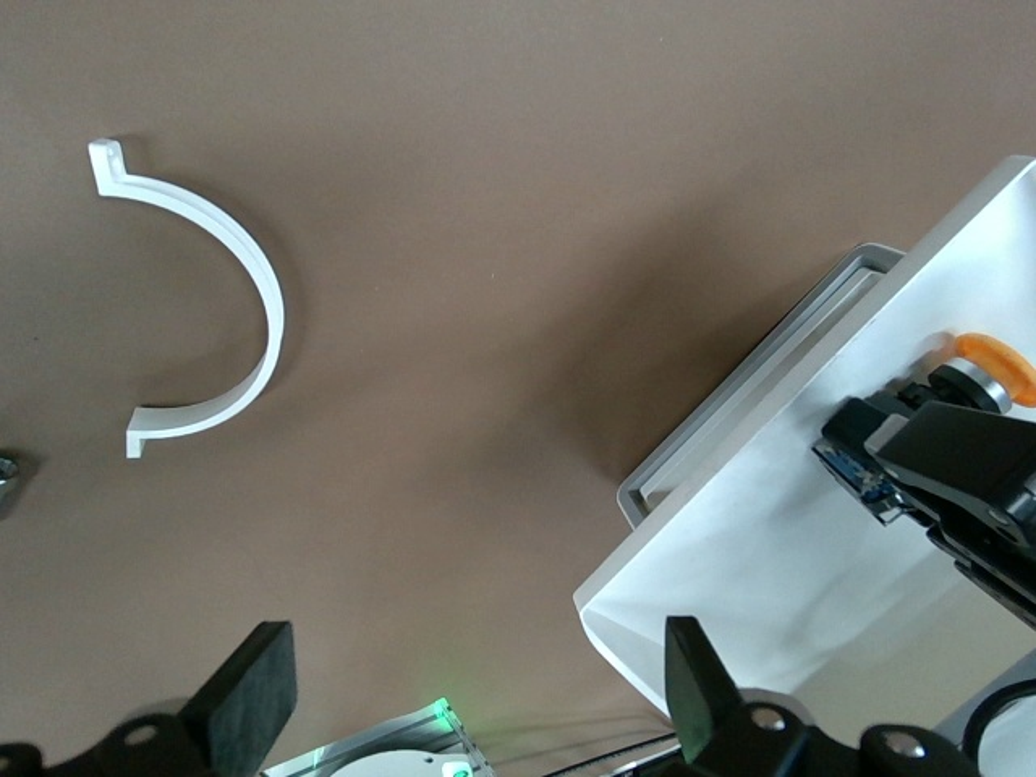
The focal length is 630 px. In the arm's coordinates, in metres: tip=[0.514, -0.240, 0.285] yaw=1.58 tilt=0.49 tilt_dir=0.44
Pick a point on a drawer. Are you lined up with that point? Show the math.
Drawer: at (777, 534)
Spot straight below the gripper: (406, 272)
Offset right in the picture ~ 0.186 m
Offset up in the picture ~ -0.115 m
Picture right, in the arm's axes = (cos(yaw), sin(yaw)) = (cos(1.58), sin(1.58)) = (-0.009, 1.000)
Picture up, in the arm's axes = (-sin(yaw), cos(yaw)) = (-1.000, -0.009)
Move = offset right * picture right + offset up * picture up = 0.186 * (-0.009, 1.000) + (-0.115) * (-1.000, -0.009) = (0.113, 0.187) m
Goal = tip + move = (0.514, -0.240) + (0.113, 0.187) = (0.627, -0.053) m
Length of the move = sqrt(0.113**2 + 0.187**2) = 0.218 m
Lined up (within 0.02 m)? 0.218 >= 0.02, so no
